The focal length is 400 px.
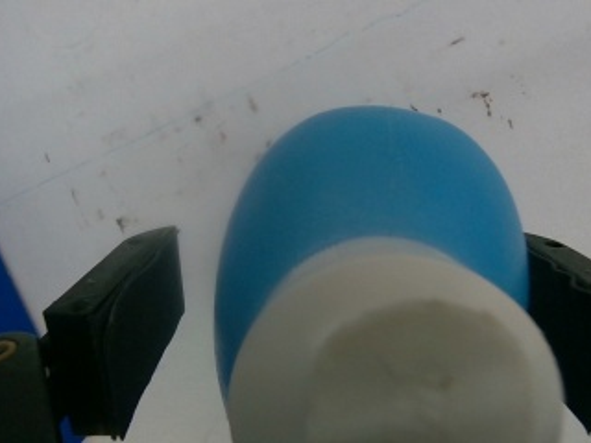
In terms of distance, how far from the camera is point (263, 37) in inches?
8.54

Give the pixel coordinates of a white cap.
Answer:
(394, 360)

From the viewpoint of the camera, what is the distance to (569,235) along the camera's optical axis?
0.217 metres

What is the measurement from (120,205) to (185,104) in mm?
70

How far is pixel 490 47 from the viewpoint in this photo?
20.9cm

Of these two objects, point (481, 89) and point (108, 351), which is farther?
point (481, 89)

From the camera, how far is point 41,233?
0.240 m

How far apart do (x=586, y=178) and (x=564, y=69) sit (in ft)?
0.193

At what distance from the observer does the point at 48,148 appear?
233mm

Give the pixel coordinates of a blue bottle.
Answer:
[375,185]

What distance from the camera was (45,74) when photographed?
0.228m

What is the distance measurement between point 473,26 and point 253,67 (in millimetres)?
118

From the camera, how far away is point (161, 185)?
0.758 feet

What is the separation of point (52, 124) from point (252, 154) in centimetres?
11.8

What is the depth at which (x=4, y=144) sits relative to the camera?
0.772 ft

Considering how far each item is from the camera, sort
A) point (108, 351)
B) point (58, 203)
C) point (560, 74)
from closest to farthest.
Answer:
1. point (108, 351)
2. point (560, 74)
3. point (58, 203)

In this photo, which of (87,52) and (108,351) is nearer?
(108,351)

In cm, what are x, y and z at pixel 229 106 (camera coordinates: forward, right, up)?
(22.3, -3.6, 6.4)

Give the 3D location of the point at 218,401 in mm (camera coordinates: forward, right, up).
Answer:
(245, -47, -111)
